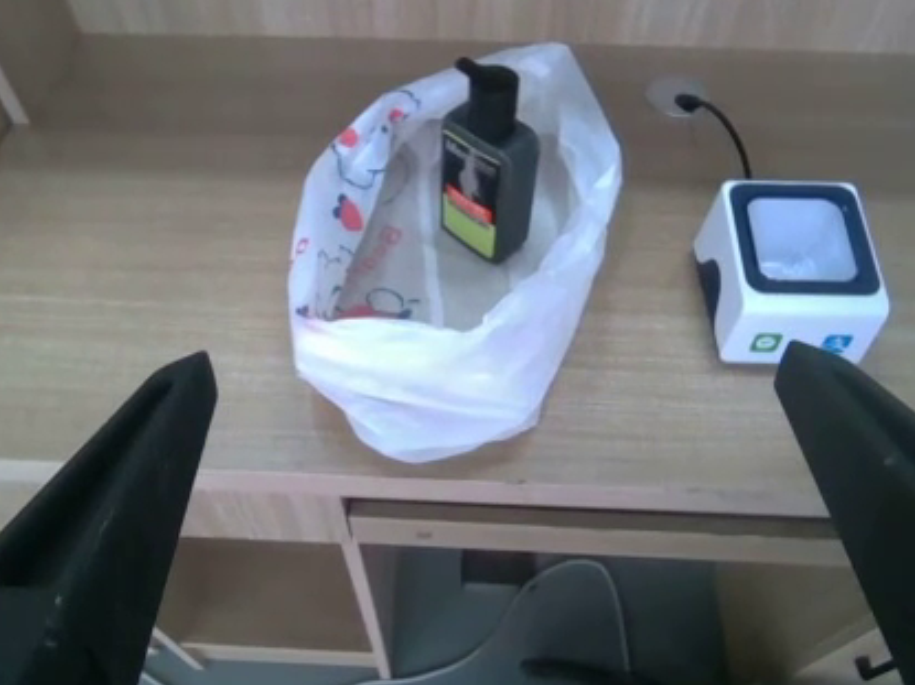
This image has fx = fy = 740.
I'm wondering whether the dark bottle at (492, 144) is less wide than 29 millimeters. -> no
